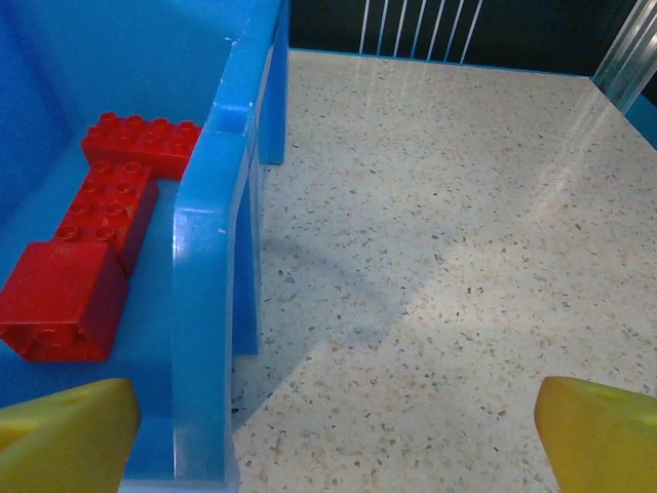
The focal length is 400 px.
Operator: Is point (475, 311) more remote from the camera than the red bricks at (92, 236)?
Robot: yep
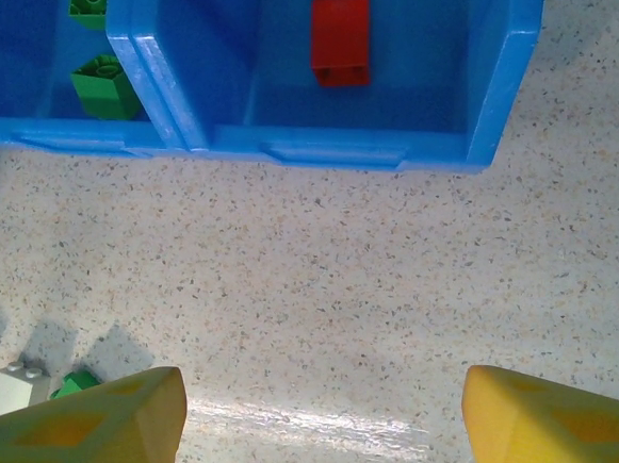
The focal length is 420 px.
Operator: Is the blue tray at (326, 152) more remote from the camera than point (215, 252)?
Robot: nope
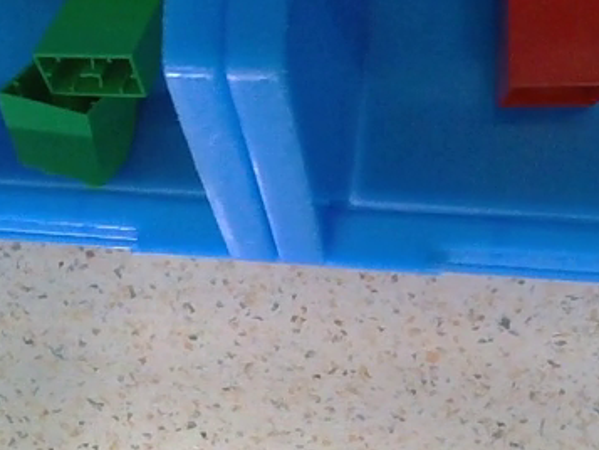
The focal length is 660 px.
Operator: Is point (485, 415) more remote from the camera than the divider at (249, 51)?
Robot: yep
